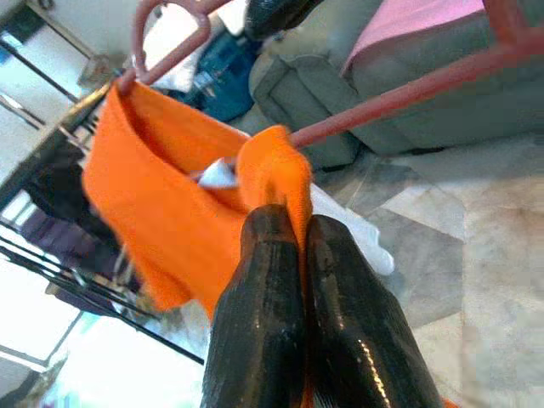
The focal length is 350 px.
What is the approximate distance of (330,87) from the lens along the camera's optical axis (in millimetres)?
1043

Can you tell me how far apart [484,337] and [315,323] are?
2.635 feet

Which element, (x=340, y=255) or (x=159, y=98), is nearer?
(x=340, y=255)

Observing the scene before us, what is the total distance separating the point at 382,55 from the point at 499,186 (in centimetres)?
45.1

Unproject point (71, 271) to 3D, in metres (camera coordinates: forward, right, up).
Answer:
(1.322, -0.788, -0.265)

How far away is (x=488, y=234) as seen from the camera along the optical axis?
2.699 feet

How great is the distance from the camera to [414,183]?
1.095 m

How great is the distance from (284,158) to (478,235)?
0.901m

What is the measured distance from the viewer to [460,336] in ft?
2.391

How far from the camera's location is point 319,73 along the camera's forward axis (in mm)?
1021

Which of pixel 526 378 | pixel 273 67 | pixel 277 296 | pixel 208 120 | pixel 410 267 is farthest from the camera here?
pixel 273 67

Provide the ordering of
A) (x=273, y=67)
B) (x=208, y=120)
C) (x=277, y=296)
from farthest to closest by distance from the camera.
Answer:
(x=273, y=67), (x=208, y=120), (x=277, y=296)

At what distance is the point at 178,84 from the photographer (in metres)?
1.249

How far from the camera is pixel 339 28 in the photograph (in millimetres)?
969

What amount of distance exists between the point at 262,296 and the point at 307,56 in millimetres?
1038

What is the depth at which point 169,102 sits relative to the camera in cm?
24.1

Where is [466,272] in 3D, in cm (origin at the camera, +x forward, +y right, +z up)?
(80.3, 45.3, -16.3)

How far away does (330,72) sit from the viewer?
0.990 meters

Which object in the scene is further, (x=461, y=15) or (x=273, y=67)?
(x=273, y=67)

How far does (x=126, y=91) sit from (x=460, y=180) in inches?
37.84

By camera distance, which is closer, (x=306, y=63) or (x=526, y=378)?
(x=526, y=378)

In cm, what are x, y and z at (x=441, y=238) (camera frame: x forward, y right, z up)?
(90.0, 44.1, -9.2)

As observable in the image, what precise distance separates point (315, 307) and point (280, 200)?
0.109 ft
